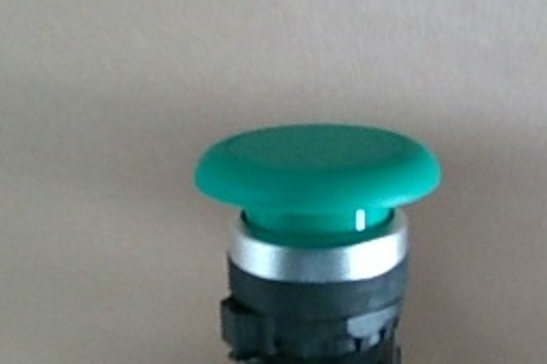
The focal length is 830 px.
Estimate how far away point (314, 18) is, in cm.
23.9
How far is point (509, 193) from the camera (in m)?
0.240
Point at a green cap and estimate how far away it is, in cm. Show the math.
Location: (318, 172)
Edges: (196, 179), (440, 179)
Span in pixels = 440 - 196 = 244 px
Real span ~ 3.9 cm
Depth = focal length * real span / span in pixels = 830 * 3.9 / 244 = 13.3 cm
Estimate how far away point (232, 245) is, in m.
0.131
